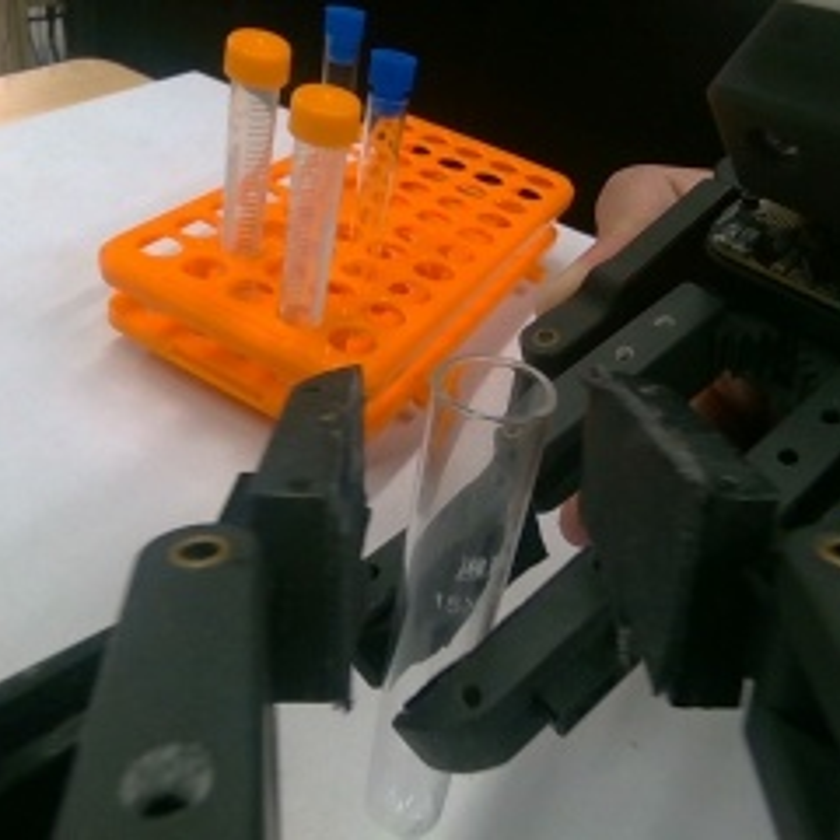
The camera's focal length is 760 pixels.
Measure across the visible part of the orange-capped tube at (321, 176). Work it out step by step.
Physical size ~ 8.1 cm
Endpoints: (313, 327), (327, 86)
Size in pixels = sqrt((327 - 313)**2 + (327 - 86)**2) = 241 px
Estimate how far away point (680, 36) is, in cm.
87.8
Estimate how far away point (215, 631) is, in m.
0.061
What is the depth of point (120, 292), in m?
0.288
